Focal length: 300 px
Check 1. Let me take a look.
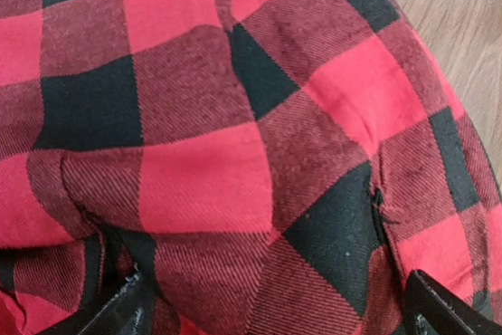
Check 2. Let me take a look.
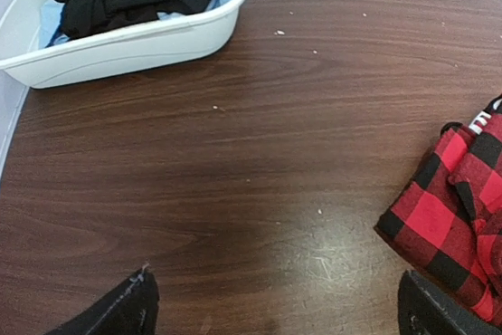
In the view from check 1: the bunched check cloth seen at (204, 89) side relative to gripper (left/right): left
